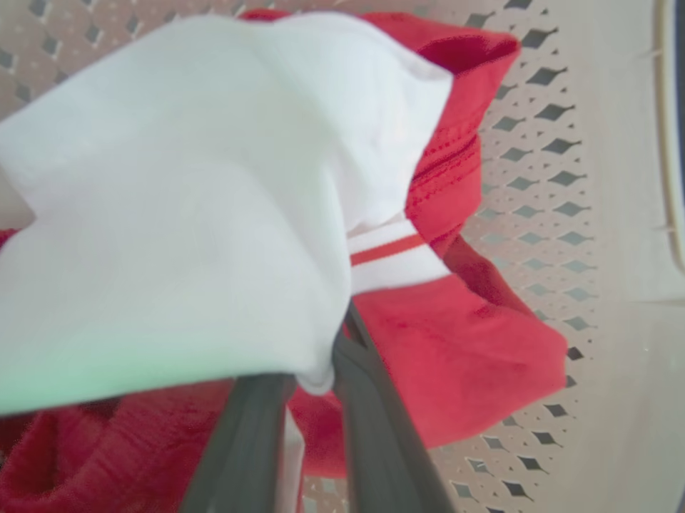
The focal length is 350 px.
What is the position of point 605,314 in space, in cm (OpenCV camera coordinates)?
(9.1, 2.0, 12.5)

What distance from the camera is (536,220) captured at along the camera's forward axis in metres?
0.125

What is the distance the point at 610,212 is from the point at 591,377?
0.060m

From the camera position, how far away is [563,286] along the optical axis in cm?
12.9

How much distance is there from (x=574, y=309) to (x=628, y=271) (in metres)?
0.022

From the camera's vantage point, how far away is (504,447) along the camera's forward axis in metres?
0.136

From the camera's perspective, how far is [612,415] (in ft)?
0.409

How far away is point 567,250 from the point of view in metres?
0.123

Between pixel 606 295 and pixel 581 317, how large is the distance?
0.012 m

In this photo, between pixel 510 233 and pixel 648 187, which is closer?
pixel 648 187

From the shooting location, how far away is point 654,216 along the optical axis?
0.106 m

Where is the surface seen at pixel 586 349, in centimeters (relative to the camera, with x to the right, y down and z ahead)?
(8.7, 3.3, 13.0)

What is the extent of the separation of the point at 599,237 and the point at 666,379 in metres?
0.053

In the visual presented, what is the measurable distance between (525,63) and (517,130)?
1.9 centimetres

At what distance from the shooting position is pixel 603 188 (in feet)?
0.353

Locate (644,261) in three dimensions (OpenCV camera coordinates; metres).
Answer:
(0.094, 0.001, 0.112)

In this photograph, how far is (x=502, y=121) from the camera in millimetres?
112

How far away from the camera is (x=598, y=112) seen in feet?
0.327

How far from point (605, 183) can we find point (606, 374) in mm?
68
